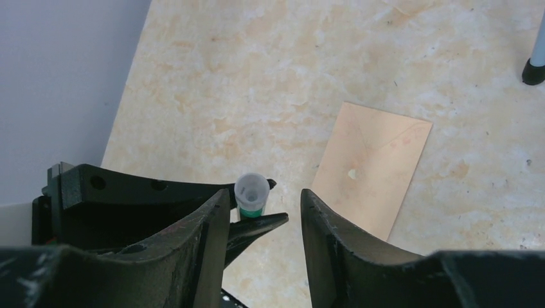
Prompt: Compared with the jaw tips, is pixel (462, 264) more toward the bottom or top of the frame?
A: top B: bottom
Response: B

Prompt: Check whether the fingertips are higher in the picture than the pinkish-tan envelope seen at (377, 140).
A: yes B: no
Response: B

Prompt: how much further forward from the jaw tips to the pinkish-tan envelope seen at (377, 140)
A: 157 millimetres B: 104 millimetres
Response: A

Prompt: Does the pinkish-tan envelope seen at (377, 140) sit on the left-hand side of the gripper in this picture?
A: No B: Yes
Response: A

